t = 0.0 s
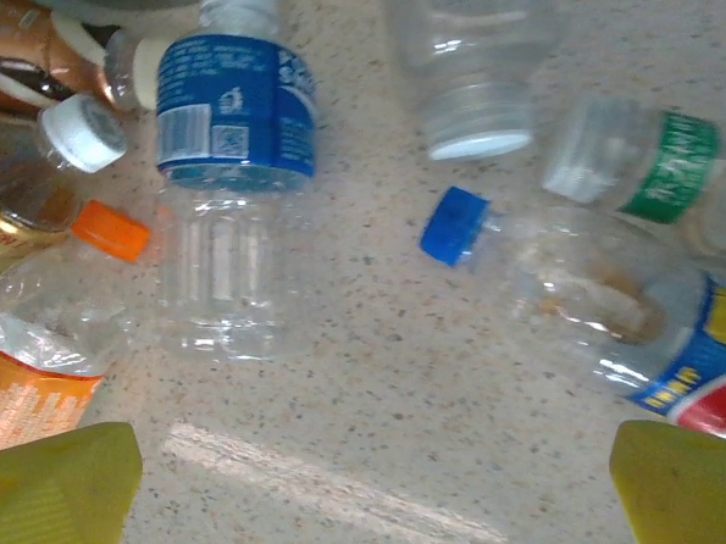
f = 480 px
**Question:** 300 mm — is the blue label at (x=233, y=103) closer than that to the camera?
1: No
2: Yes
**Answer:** 2

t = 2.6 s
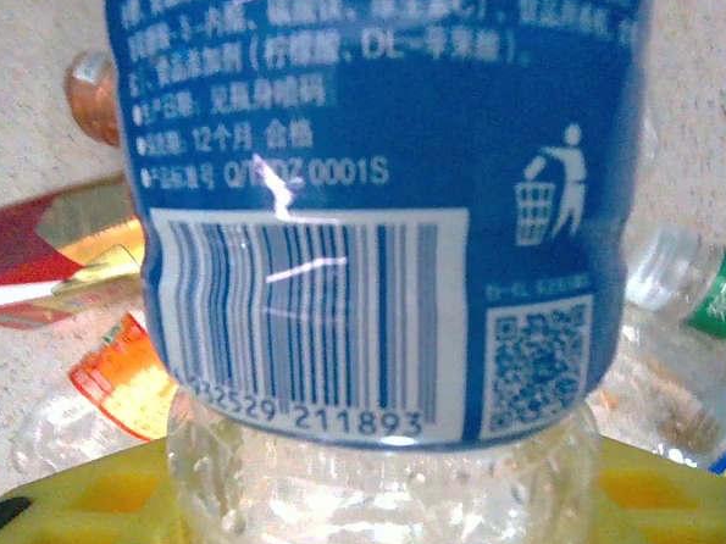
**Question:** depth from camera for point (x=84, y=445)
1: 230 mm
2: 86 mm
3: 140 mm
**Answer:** 1

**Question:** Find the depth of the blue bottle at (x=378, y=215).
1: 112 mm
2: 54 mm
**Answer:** 2

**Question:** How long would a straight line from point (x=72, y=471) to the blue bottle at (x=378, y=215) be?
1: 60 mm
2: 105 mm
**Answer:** 1

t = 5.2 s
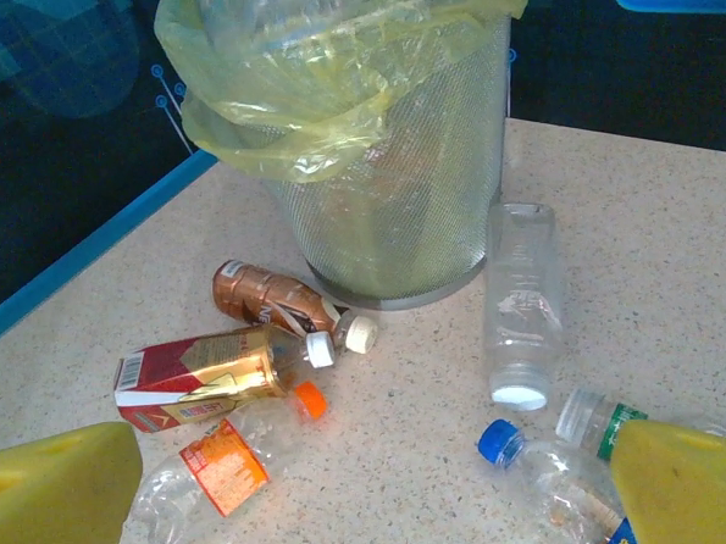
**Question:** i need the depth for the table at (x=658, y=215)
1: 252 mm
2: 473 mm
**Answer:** 2

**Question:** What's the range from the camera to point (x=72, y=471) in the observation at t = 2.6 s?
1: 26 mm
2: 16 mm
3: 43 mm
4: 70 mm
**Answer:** 4

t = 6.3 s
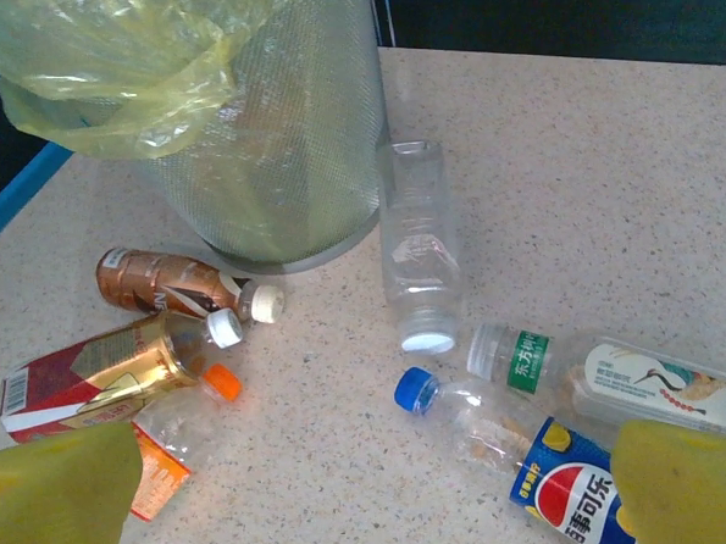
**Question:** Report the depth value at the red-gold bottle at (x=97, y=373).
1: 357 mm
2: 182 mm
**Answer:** 1

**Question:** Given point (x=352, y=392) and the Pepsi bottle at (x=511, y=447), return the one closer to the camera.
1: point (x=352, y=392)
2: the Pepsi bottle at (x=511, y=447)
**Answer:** 2

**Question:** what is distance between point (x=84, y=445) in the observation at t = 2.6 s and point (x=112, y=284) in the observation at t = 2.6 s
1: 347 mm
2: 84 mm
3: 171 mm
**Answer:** 2

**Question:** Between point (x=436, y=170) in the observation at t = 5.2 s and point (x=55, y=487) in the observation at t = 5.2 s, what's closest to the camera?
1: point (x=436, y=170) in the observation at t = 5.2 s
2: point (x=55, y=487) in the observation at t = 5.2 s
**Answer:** 2

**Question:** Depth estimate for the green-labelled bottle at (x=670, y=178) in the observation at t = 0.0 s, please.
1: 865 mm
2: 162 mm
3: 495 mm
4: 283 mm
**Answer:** 2

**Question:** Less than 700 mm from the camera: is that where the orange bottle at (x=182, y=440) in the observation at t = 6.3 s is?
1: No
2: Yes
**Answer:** 2

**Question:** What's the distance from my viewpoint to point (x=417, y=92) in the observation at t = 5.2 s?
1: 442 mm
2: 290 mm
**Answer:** 2

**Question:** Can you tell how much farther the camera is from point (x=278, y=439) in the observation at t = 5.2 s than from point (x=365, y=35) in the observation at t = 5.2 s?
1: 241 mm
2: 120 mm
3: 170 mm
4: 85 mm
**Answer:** 2

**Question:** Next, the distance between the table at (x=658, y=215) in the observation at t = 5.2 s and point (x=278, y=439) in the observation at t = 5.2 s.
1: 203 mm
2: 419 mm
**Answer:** 2

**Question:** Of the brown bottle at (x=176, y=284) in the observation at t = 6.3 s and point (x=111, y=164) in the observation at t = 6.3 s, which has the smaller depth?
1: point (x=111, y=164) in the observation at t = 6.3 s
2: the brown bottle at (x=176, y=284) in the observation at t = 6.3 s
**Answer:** 2

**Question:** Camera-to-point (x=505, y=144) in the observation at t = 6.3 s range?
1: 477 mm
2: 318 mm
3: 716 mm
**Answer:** 1

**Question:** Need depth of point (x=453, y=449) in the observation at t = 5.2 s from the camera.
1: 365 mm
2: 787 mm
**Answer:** 1

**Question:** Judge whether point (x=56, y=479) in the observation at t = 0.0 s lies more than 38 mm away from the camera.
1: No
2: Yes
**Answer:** 2

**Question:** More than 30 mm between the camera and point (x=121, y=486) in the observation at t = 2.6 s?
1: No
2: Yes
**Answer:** 2

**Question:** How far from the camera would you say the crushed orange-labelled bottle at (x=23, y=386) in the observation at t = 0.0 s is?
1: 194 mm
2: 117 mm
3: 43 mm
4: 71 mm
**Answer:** 1

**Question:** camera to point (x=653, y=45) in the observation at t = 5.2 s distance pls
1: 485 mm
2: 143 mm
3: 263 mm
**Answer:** 1

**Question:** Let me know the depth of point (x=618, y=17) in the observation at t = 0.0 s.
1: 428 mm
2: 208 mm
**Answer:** 2

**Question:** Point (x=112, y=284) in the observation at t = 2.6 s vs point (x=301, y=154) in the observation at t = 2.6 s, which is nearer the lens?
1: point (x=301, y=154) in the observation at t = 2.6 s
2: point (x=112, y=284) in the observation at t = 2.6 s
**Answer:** 1

